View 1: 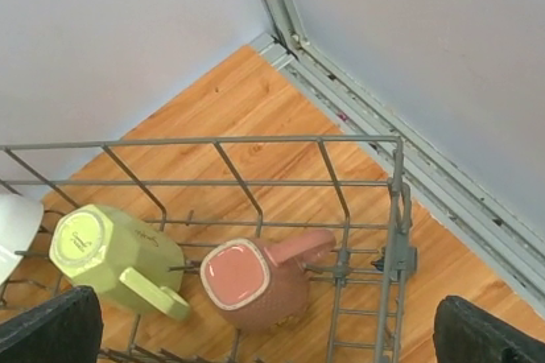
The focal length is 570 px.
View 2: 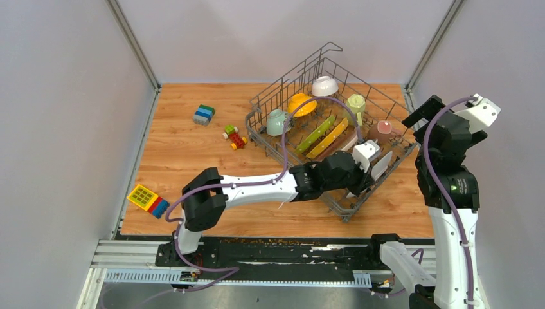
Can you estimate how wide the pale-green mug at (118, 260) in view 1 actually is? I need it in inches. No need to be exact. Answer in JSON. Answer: {"result_in": 3}
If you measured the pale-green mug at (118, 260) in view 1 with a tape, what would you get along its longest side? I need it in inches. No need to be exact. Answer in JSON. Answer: {"result_in": 5}
